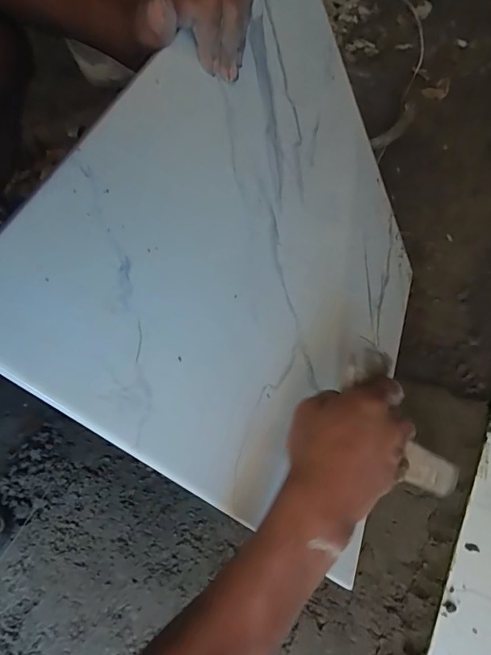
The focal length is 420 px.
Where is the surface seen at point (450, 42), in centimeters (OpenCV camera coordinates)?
(50.9, -70.7, 108.6)

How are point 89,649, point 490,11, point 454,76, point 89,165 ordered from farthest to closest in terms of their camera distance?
point 490,11
point 454,76
point 89,649
point 89,165

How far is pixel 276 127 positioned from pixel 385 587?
1.679 ft

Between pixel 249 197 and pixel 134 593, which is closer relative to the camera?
pixel 249 197

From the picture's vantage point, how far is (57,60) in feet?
3.215

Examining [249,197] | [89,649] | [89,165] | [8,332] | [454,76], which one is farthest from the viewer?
[454,76]

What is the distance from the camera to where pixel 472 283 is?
712 millimetres

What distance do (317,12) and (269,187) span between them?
9.09 inches

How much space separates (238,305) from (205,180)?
9.0cm

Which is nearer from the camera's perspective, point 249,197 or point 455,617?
point 249,197

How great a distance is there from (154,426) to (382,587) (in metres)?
0.405

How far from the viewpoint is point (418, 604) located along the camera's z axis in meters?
0.473

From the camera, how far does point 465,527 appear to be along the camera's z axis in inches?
20.11

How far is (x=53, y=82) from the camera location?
0.972 meters

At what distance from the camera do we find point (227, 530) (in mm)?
514

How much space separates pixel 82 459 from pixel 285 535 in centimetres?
40.2

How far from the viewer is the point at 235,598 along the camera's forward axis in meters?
0.232

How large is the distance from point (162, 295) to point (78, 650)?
0.451 metres

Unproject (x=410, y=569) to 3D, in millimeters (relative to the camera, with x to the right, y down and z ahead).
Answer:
(197, 292, 492)

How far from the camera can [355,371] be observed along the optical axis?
1.074 feet

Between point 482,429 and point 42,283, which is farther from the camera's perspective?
point 482,429

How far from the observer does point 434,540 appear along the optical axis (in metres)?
0.508

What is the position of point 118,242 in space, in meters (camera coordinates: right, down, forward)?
(-0.070, -0.046, 0.231)
